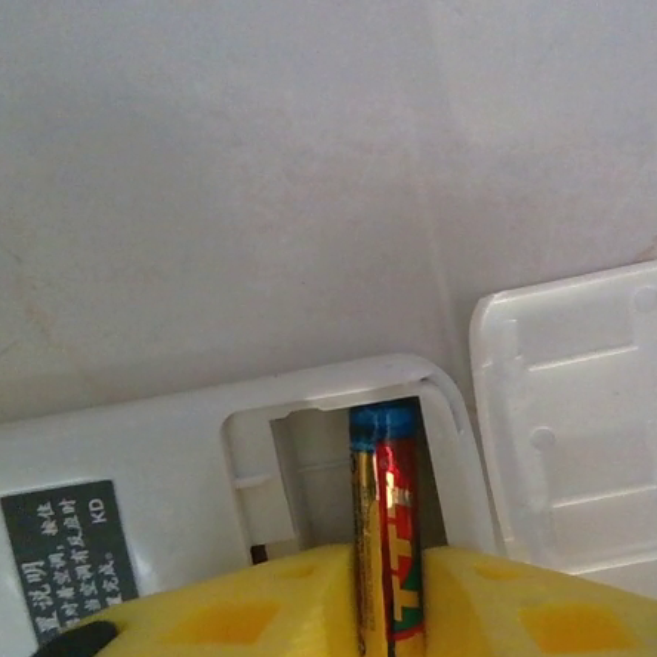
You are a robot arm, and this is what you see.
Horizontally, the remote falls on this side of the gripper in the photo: left
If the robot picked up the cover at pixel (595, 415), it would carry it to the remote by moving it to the left in the frame.
